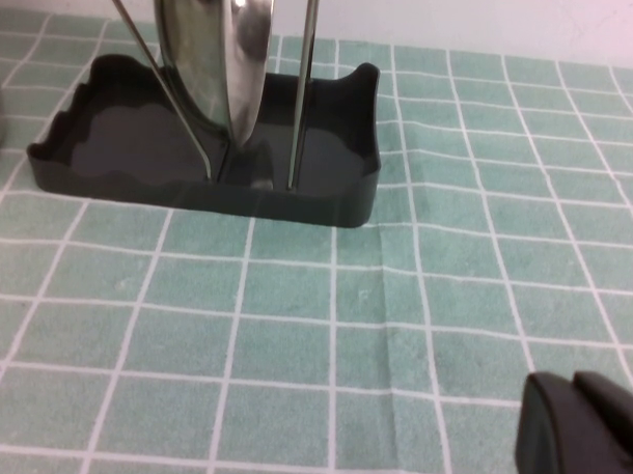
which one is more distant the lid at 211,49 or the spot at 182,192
The spot at 182,192.
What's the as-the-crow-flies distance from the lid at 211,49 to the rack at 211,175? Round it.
5 in.
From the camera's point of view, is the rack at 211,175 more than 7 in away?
Yes.
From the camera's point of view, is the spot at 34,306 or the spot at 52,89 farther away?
The spot at 52,89.
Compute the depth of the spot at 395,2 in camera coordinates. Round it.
21 in.
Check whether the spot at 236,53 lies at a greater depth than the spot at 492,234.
No.
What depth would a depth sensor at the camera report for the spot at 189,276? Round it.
13 in.
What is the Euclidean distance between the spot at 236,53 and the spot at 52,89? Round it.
8 in.
